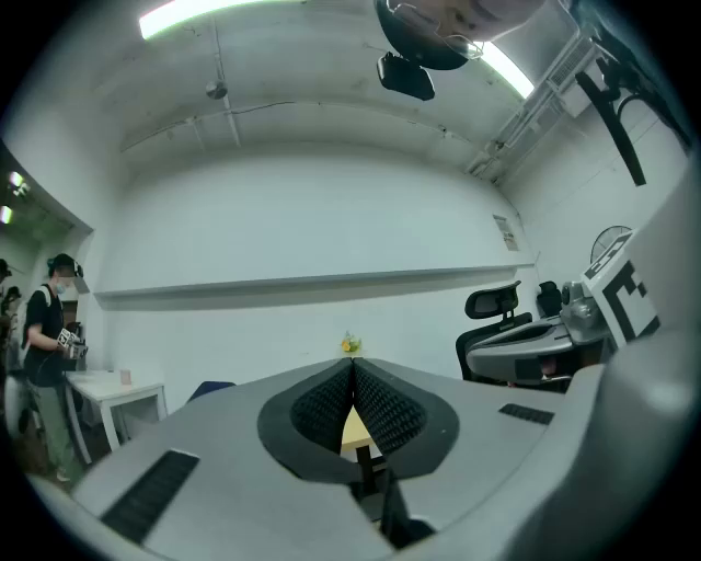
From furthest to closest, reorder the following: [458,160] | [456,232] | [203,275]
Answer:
[458,160] → [456,232] → [203,275]

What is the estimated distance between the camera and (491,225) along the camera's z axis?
2.04 metres

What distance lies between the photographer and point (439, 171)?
7.132 ft

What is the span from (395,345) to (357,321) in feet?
1.32

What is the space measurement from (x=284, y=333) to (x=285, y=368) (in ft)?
0.89

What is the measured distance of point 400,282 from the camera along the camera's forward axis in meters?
1.59

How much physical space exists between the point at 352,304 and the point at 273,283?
0.68m

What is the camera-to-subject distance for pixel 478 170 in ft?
7.73

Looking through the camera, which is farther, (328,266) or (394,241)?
(394,241)

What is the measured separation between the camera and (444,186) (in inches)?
79.79

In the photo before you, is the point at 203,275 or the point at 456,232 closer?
the point at 203,275

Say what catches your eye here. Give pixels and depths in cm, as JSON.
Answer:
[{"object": "flowers", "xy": [352, 344], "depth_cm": 117.5}]

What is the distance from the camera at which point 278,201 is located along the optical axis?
1.36 meters

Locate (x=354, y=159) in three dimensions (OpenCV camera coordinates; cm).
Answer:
(6.5, -149.6, 177.0)

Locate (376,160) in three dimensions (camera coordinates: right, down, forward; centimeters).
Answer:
(35.4, -156.7, 186.2)

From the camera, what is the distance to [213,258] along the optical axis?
109.1 cm

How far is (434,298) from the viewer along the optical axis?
160.8 centimetres

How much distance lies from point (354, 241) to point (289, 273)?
1.943ft
